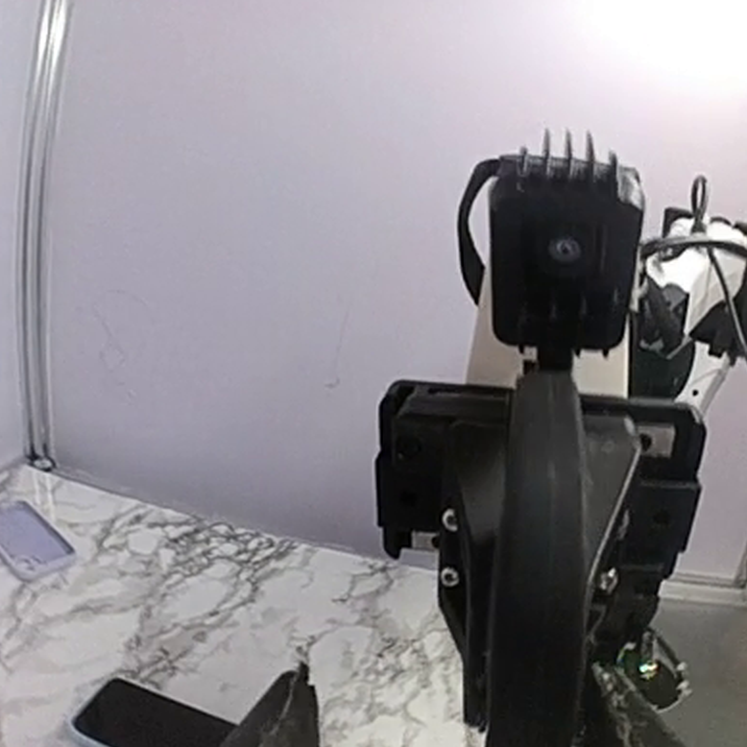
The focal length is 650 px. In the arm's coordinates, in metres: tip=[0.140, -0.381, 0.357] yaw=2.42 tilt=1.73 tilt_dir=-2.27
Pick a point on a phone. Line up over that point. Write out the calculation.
Phone: at (144, 730)
Where the gripper would land: (450, 701)
Error right in the image ≈ -0.183 m
Error up in the image ≈ 0.240 m (as if seen from straight overhead; perspective puts the point's pixel below the landing spot)
Image right, in the arm's axes = (cos(yaw), sin(yaw)) = (cos(2.42), sin(2.42)) = (-0.751, 0.661)
Image up, in the arm's axes = (-sin(yaw), cos(yaw)) = (-0.661, -0.751)
Move = error right × image right + error up × image up = -0.183 × (-0.751, 0.661) + 0.240 × (-0.661, -0.751) = (-0.021, -0.301) m
Goal = tip + move = (0.140, -0.381) + (-0.021, -0.301) = (0.119, -0.682) m
Length of the move = √((-0.021)² + (-0.301)²) = 0.302 m
Already lined up (within 0.02 m)? 0.302 ≥ 0.02, so no
